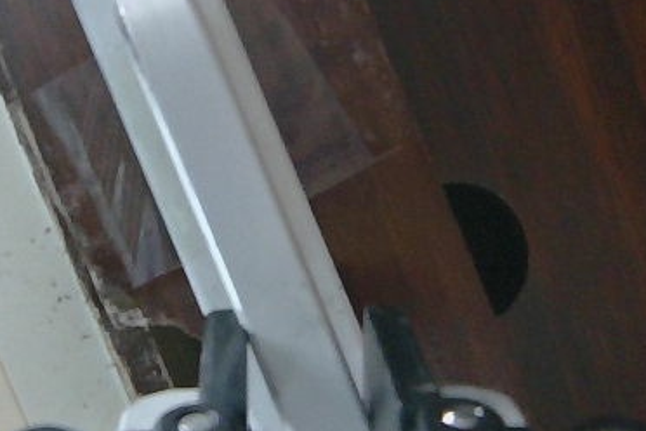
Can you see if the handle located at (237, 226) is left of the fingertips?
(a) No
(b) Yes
b
